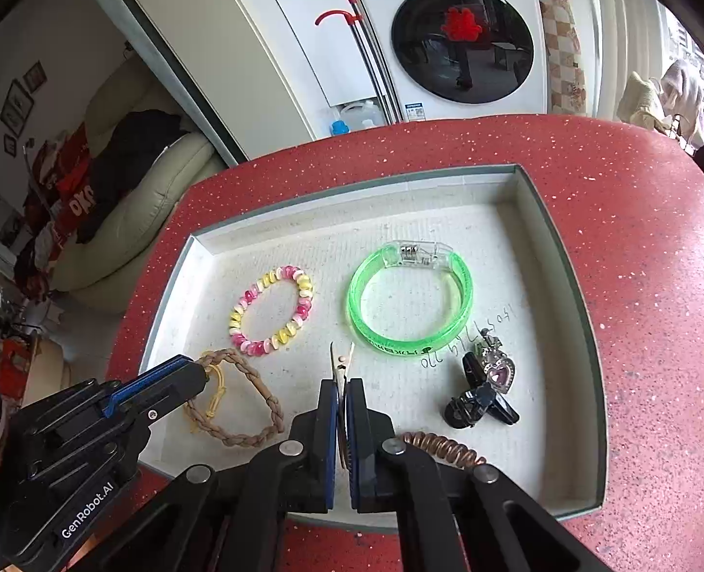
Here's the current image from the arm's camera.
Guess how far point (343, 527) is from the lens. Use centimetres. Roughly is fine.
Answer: About 10 centimetres.
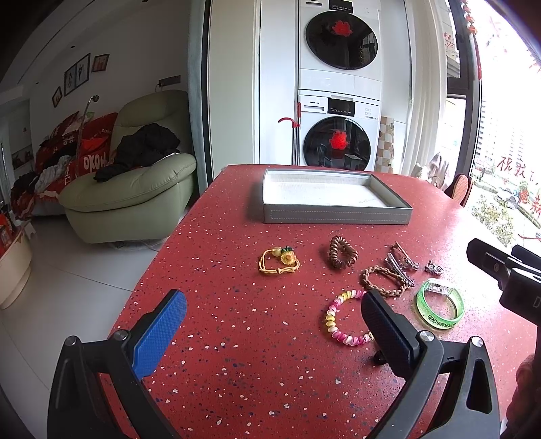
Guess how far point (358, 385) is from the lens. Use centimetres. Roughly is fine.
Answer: About 13 centimetres.
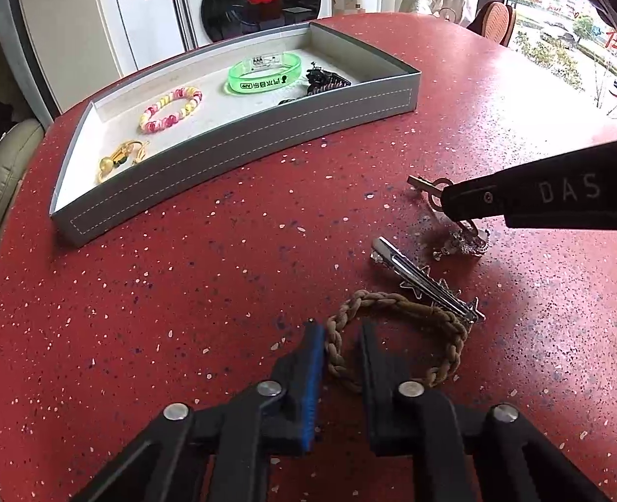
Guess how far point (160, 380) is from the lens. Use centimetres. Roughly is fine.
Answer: About 13 centimetres.
